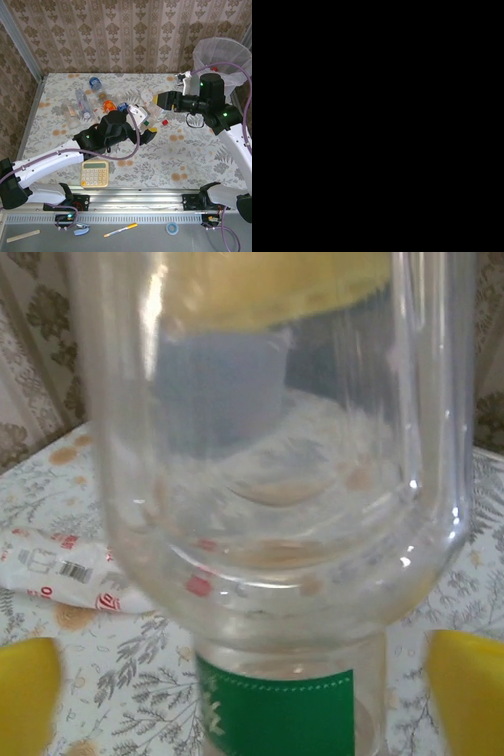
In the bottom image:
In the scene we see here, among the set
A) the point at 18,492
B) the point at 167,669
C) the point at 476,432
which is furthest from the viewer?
the point at 476,432

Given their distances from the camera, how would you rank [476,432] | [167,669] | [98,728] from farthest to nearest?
[476,432] → [167,669] → [98,728]

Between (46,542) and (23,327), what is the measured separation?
31.4 cm

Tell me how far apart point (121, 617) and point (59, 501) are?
205mm

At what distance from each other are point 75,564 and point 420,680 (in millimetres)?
349

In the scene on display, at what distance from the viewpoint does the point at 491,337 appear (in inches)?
21.10

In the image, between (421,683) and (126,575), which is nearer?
(421,683)

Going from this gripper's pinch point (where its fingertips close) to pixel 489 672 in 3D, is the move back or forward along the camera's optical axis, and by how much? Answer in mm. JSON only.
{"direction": "back", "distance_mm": 20}

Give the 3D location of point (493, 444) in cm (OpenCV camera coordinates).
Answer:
(35.9, -8.9, 62.3)

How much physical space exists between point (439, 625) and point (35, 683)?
39.2 cm

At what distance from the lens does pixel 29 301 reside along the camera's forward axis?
0.53 m

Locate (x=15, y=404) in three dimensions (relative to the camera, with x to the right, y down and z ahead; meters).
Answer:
(-0.339, -0.144, 0.568)

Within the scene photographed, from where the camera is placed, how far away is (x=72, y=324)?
0.59 metres

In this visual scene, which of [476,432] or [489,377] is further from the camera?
[476,432]

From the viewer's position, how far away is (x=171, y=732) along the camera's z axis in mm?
337

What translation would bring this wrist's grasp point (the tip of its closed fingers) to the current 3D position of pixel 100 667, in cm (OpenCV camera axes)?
(-14.0, 11.9, 28.2)

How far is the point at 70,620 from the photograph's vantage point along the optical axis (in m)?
0.41

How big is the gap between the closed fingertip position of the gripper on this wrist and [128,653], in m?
0.33

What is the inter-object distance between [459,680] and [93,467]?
560 millimetres

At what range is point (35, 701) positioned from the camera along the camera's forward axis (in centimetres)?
8.3

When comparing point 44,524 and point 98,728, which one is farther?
point 44,524

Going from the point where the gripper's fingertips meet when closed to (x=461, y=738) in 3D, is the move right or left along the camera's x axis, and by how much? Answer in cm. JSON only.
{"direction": "right", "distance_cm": 4.4}

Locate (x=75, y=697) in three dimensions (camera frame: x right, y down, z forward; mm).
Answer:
(-159, 174, 357)

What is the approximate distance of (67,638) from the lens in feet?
1.30

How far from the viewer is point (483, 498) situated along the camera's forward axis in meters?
0.51

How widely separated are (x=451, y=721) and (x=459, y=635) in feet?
0.06

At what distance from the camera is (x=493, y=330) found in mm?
528
